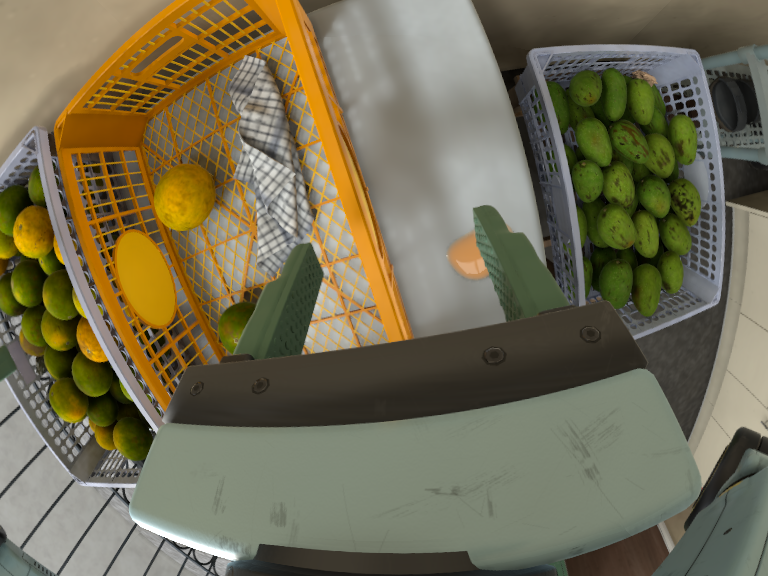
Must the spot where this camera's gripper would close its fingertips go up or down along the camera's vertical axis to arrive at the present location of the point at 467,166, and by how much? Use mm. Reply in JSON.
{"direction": "up", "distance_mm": 96}

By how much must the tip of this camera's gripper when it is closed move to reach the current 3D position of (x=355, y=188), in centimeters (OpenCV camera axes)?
(-2.2, -3.8, 3.8)

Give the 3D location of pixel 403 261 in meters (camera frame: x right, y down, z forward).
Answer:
(0.020, -0.027, 0.331)

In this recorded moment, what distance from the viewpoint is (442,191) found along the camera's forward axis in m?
0.301

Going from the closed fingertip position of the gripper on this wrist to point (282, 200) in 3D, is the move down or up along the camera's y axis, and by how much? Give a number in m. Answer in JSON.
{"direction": "up", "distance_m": 0.065}

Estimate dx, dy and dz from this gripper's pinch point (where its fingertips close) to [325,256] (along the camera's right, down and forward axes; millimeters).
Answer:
(-66, -11, 181)

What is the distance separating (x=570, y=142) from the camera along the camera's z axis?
1.492 feet

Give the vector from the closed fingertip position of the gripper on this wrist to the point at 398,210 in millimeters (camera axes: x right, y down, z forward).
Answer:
(10, -55, 161)

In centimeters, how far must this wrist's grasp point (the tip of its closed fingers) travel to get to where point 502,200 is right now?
19.6

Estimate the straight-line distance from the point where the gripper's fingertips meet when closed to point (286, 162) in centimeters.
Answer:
19.5

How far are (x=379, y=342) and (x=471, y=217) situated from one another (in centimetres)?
17.3

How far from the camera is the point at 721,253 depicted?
34.4 cm

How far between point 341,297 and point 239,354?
0.256 m

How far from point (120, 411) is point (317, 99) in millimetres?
529

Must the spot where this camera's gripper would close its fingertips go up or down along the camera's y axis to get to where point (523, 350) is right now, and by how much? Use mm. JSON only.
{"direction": "down", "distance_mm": 34}

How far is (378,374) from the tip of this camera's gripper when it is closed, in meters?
0.097

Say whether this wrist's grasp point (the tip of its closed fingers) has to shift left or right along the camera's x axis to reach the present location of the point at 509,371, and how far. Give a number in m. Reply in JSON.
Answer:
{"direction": "right", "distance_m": 0.018}

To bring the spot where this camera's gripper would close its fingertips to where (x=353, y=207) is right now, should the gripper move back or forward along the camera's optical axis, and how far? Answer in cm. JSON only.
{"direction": "forward", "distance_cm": 4.0}

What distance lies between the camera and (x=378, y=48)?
25.4cm

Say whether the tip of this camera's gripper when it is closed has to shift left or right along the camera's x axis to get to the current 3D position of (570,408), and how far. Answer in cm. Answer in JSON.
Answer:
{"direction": "right", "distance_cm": 2.6}
